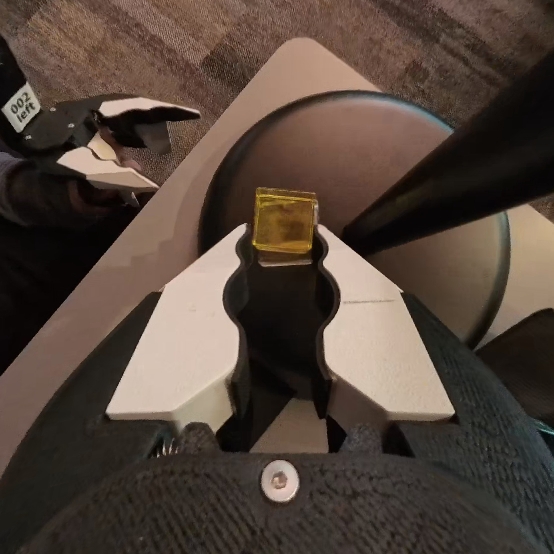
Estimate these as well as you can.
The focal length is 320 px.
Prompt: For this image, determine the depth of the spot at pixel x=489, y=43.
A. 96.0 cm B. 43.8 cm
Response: A

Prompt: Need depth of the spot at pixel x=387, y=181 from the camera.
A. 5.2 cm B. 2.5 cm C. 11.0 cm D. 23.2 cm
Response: D

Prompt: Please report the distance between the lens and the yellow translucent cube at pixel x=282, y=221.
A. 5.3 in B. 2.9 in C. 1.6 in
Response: A

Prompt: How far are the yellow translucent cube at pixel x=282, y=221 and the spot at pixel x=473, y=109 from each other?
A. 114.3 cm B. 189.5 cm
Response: A

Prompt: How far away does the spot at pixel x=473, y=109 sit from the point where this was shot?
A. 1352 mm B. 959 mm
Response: B

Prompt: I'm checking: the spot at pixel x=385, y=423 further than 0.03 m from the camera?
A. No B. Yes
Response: B

